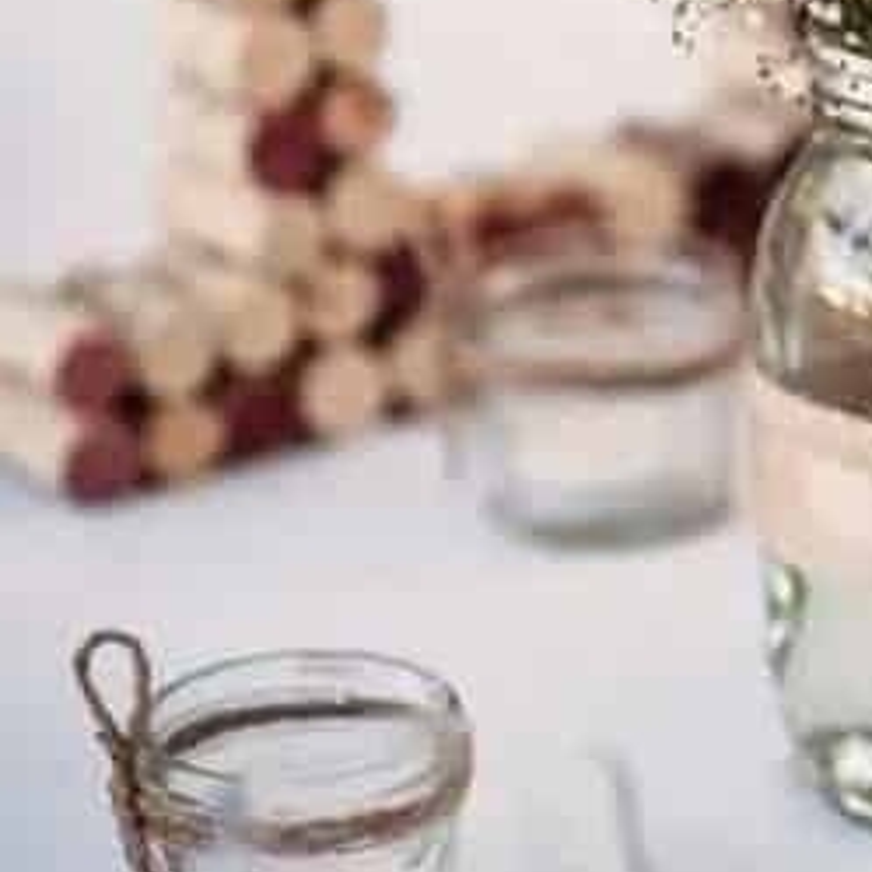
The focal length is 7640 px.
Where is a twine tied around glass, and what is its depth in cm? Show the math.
Pixel: (306, 786)
Opposite edges: (92, 723), (443, 835)
Apparent size = sqrt((443 - 92)^2 + (835 - 723)^2) = 368 px
True size: about 7.5 cm
Depth = focal length * true size / apparent size = 7640 * 7.5 / 368 = 155.7 cm
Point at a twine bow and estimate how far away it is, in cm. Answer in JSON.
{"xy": [138, 793], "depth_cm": 155.8}
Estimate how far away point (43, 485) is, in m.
1.83
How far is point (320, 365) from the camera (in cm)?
187.2
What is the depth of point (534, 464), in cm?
179.8
